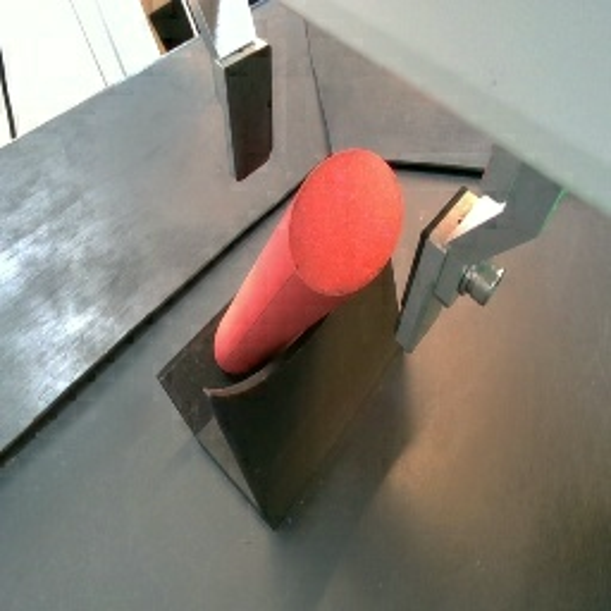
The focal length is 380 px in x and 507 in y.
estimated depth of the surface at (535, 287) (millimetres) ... 235
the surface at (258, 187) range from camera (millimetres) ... 437
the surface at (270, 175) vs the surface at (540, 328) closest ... surface at (540, 328)
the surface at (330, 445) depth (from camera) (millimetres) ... 209
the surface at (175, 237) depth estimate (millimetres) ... 390
